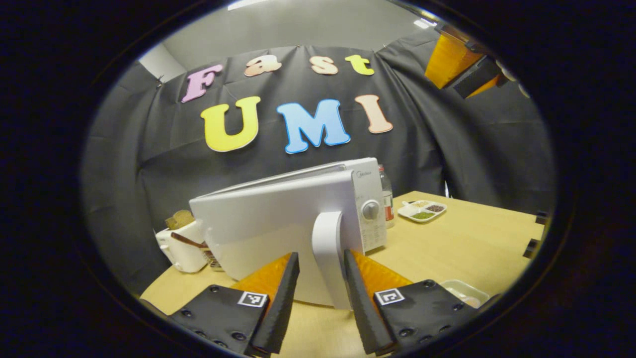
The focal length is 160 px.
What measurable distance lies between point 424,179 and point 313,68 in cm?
112.7

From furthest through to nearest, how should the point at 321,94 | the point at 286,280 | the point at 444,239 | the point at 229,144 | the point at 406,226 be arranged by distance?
the point at 321,94 → the point at 229,144 → the point at 406,226 → the point at 444,239 → the point at 286,280

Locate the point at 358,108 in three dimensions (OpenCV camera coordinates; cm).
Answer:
(25.1, -51.7, 86.4)

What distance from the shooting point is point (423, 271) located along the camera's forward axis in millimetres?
235

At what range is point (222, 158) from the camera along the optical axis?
2.250 feet

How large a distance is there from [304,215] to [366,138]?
0.83 meters

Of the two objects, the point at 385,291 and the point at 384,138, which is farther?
the point at 384,138

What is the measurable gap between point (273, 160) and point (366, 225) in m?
0.58

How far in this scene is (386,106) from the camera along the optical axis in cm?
89.6

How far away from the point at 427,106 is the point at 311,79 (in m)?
0.82

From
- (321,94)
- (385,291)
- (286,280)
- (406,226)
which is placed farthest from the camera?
(321,94)

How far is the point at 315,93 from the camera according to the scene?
82.5cm

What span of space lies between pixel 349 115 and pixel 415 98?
0.57m

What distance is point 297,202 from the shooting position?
0.15 meters

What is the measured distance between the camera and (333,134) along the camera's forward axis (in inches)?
32.57

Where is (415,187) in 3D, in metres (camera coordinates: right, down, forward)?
(0.623, 0.043, 0.876)

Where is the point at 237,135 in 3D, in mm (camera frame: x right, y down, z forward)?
(-414, -268, 716)

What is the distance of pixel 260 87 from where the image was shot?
2.480 ft

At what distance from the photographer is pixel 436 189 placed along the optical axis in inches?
33.55

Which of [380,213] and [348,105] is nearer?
[380,213]

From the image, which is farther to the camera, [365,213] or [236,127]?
[236,127]

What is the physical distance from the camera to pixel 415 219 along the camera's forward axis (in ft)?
1.59

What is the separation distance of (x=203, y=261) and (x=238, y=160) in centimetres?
54.5
